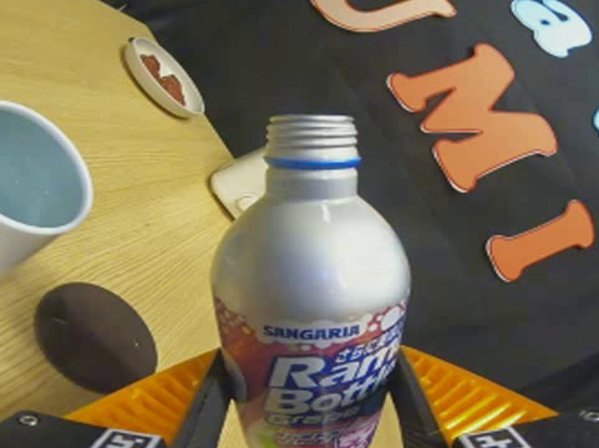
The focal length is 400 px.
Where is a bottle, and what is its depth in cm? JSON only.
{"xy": [308, 266], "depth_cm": 10.9}
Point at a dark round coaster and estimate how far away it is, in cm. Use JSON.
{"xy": [92, 331], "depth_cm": 24.6}
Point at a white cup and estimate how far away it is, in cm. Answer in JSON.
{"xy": [15, 173], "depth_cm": 18.9}
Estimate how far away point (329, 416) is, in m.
0.12
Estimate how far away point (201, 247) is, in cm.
53.0
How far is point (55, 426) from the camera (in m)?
0.07
